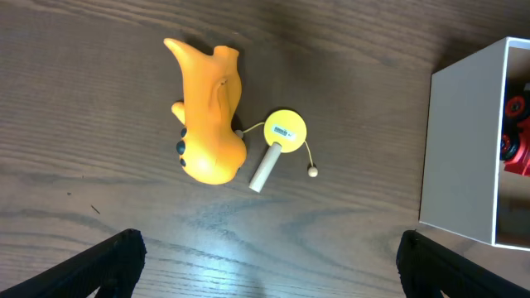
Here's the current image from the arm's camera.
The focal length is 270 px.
Prompt: Should the gripper head left in the camera's view if it wants to get sideways closer to the red toy car?
Response: no

Prompt: Along the image's horizontal, which way should someone push the red toy car to move it toward the orange toy animal, right or left?
Response: left

Prompt: In a 180-degree rotated copy of this photo, is the gripper to the right of the orange toy animal?
Response: no

